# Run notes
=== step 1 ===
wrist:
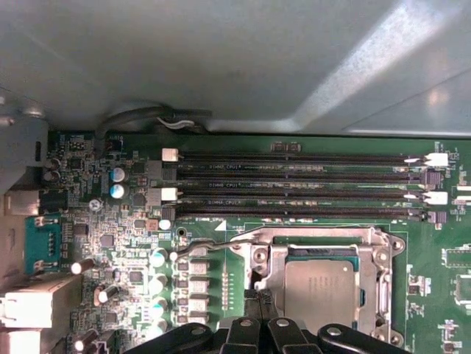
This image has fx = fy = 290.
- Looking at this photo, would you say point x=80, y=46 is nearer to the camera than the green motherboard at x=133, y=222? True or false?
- true
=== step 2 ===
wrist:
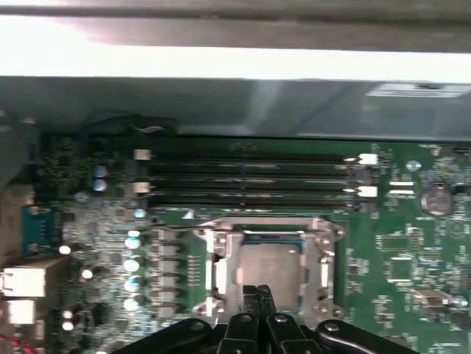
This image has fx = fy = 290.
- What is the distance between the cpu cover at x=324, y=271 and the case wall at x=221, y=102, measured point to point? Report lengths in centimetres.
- It's about 13 cm.
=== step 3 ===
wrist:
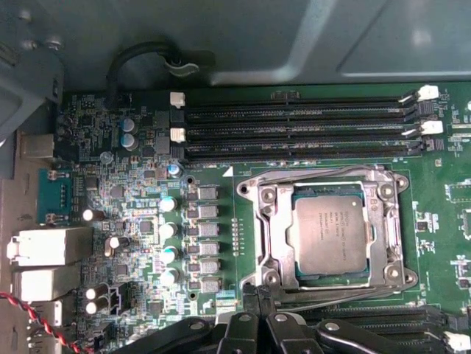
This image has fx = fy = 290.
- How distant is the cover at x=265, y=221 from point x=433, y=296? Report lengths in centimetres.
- They're about 11 cm apart.
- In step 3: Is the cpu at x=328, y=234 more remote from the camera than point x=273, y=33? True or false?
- true
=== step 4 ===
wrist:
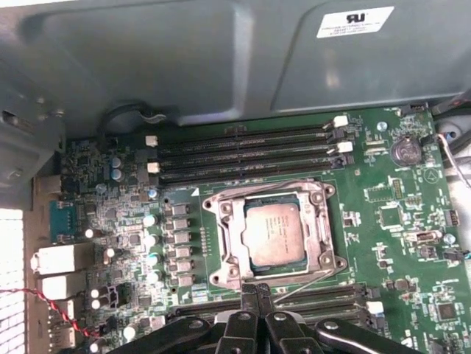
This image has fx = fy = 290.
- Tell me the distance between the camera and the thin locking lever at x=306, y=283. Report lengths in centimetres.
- It's roughly 22 cm from the lens.
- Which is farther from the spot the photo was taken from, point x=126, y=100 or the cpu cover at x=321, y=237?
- Looks like the cpu cover at x=321, y=237.
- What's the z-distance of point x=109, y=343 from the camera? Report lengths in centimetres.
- Looks like 21 cm.
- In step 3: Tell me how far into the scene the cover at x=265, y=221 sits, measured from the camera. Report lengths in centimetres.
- It's 17 cm away.
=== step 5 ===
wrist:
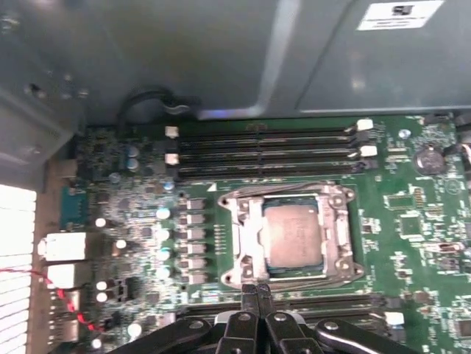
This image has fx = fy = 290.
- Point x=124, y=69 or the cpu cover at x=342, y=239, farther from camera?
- The cpu cover at x=342, y=239 is further.
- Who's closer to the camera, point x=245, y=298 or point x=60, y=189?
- Point x=245, y=298, by the look of it.
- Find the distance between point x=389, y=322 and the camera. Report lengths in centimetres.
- The camera is 19 cm from point x=389, y=322.
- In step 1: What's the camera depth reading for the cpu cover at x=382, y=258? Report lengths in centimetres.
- 16 cm or so.
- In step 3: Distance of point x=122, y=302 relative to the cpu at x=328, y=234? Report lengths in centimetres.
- 12 cm
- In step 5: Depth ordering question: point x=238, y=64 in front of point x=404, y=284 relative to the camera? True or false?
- true
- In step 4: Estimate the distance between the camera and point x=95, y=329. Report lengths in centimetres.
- Close to 19 cm.
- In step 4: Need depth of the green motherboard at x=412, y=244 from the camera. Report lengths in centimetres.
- Roughly 22 cm.
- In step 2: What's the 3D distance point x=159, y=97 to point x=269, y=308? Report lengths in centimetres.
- Roughly 10 cm in a straight line.
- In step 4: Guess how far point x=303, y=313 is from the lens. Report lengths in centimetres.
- Maybe 21 cm.
